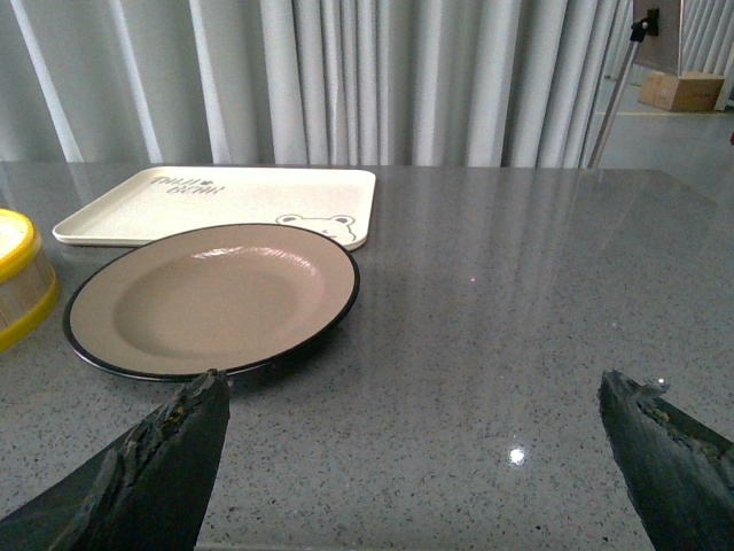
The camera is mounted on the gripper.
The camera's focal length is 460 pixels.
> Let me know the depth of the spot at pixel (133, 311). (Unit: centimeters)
36.3
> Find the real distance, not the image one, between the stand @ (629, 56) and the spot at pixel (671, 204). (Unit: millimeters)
660
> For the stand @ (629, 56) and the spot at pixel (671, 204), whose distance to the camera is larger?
stand @ (629, 56)
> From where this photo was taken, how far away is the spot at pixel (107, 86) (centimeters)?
79.4
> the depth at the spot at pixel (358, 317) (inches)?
16.0
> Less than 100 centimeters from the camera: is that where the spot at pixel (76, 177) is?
Yes
